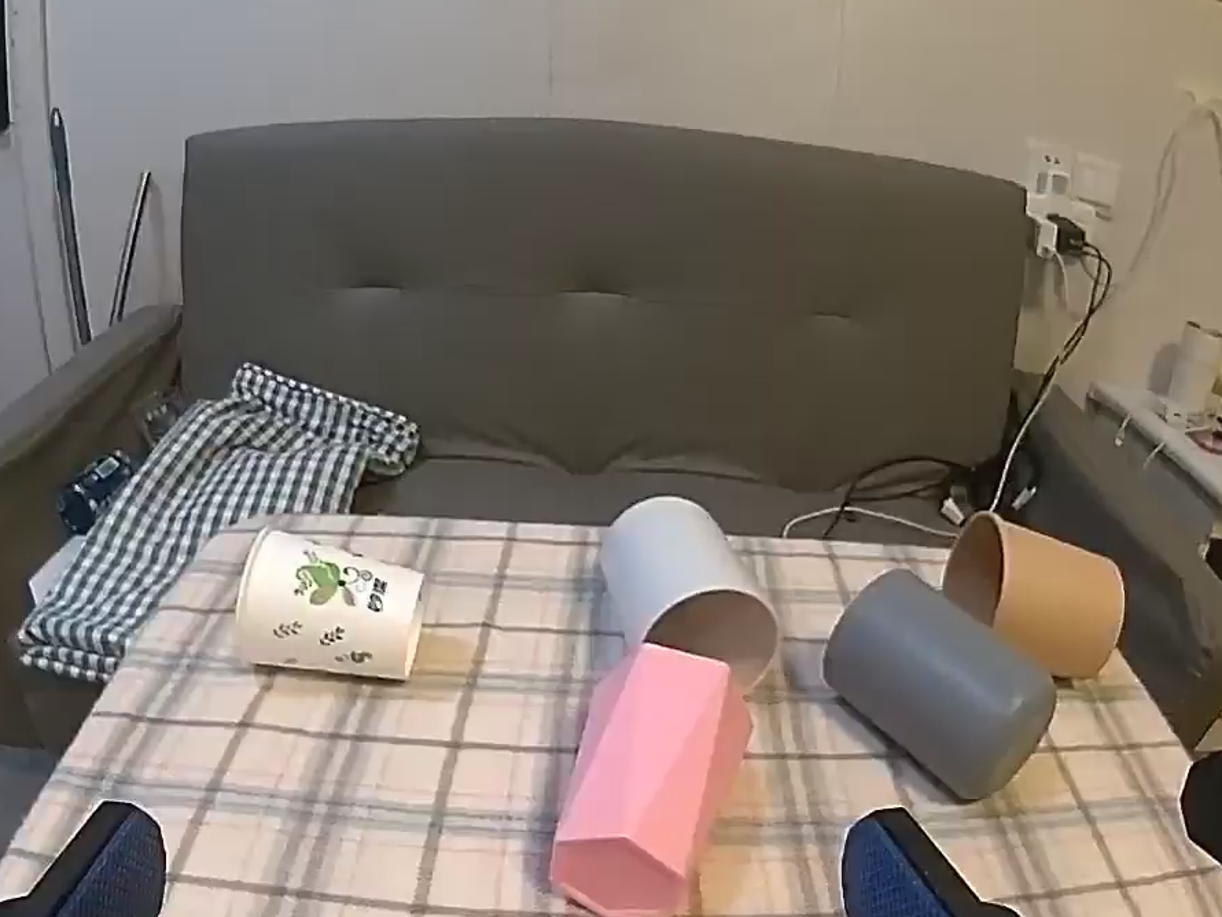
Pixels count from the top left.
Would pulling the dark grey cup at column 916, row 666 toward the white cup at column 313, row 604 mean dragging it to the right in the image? no
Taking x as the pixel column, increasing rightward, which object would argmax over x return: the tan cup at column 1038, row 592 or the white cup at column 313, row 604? the tan cup
